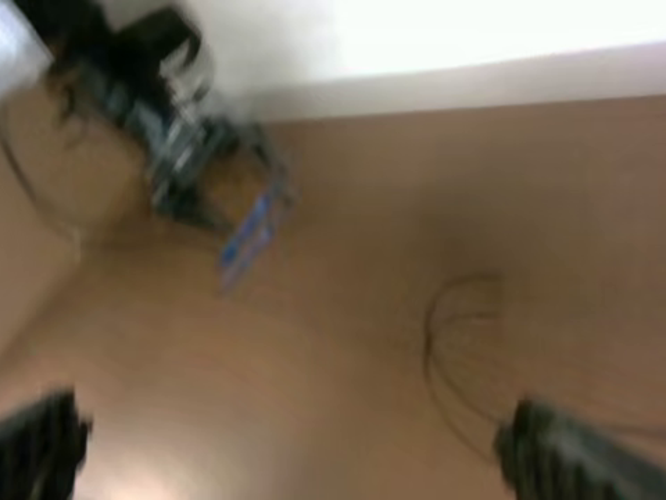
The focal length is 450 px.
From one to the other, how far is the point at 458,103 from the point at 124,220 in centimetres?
70.4

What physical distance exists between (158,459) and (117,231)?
56.3 cm

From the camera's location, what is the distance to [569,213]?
47.0 centimetres

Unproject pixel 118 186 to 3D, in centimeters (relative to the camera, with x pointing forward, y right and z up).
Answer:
(97.0, -48.0, 14.1)

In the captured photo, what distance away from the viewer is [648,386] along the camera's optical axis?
1.148 ft

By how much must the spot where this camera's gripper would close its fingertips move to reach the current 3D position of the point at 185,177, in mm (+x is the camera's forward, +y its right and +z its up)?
(284, -120, 97)

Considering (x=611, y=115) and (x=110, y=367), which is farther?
(x=110, y=367)

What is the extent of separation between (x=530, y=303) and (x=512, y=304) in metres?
0.015

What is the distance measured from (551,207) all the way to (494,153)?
0.384ft

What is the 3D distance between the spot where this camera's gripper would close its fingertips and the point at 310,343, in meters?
0.424

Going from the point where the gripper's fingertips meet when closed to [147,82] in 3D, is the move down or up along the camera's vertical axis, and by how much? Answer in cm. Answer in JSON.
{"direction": "up", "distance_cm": 18.1}

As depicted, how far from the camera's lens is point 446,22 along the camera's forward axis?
594mm

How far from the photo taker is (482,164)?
56.7 cm

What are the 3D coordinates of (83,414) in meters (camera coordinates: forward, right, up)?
(0.613, -0.355, -0.234)

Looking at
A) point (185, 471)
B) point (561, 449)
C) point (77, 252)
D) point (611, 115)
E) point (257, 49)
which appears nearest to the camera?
point (561, 449)

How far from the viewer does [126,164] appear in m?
0.976

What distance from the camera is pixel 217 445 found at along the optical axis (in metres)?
0.483

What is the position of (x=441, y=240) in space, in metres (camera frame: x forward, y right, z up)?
(0.520, 0.122, 0.010)

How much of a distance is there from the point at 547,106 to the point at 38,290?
963 millimetres

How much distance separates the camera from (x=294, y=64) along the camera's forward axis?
0.788 m

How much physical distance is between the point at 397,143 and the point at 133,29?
1.298 ft

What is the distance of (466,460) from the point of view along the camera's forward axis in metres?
0.370

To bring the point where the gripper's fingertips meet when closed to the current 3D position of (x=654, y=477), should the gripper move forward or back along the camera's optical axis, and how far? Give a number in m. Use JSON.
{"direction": "back", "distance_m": 0.032}

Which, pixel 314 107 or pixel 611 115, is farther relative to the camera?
pixel 314 107

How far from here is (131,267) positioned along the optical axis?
0.806 m

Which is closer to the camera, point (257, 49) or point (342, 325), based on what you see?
point (342, 325)

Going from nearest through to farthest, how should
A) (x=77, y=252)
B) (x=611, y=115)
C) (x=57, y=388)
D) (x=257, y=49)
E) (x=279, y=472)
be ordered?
(x=279, y=472), (x=611, y=115), (x=57, y=388), (x=257, y=49), (x=77, y=252)
